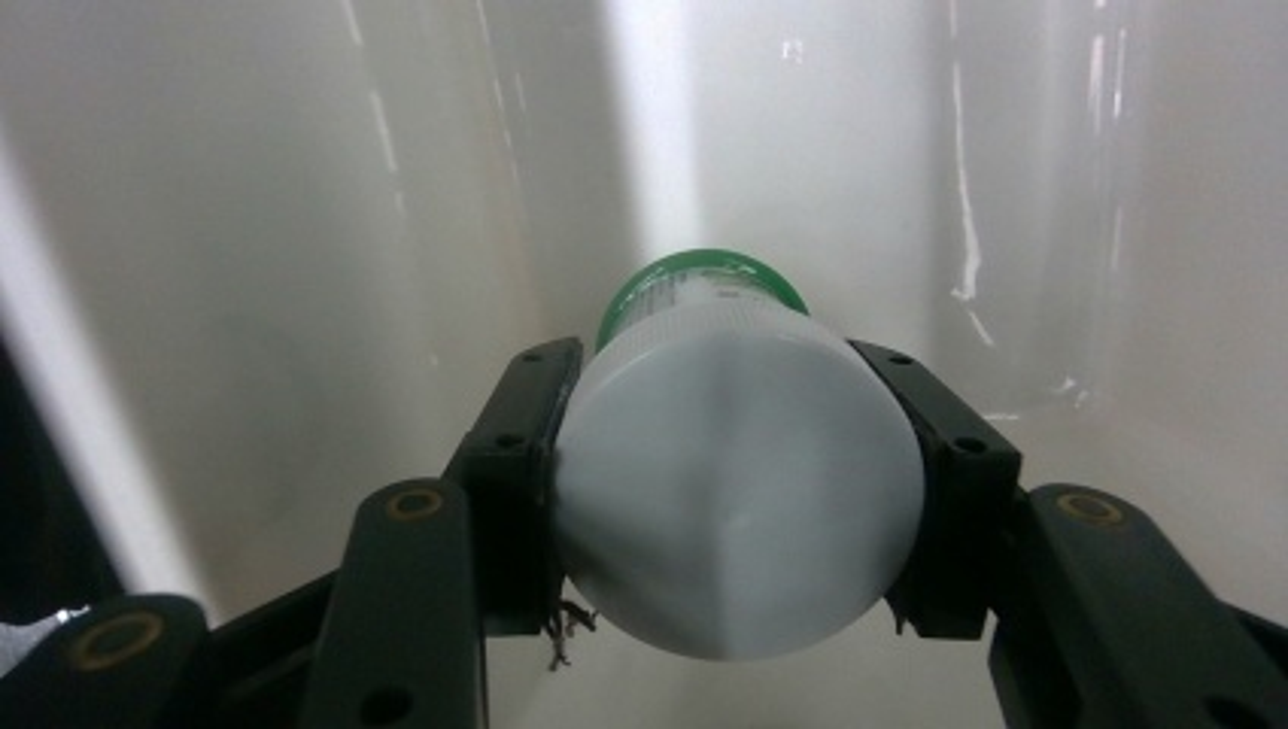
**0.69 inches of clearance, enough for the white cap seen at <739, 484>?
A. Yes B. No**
B

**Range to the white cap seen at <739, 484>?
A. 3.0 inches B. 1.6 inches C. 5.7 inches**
A

